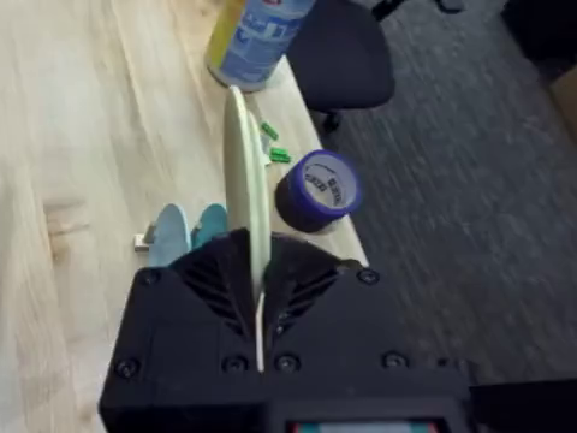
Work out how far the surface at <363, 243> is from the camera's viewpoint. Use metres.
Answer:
1.768 m.
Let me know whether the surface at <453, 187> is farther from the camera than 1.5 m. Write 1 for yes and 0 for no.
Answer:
1
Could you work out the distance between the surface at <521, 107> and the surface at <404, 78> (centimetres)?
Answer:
84.5 cm.
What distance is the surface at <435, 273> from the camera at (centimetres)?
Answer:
187.0 cm.
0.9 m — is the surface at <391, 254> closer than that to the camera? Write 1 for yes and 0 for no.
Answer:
0
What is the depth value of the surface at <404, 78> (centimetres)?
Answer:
233.0 cm.
